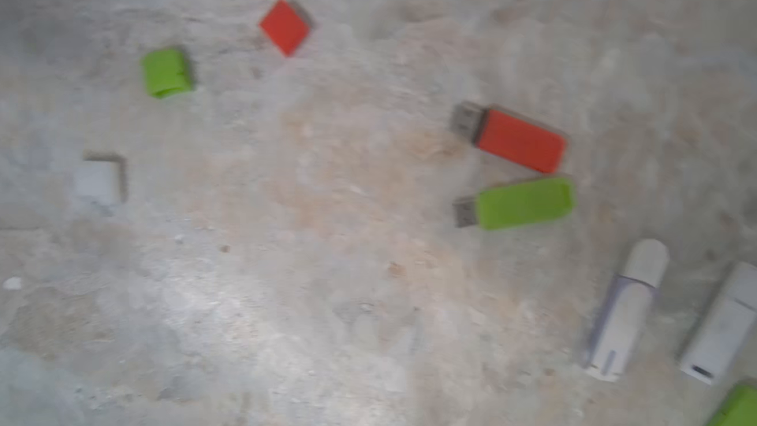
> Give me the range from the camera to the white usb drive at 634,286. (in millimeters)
187mm
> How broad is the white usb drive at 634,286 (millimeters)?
21mm
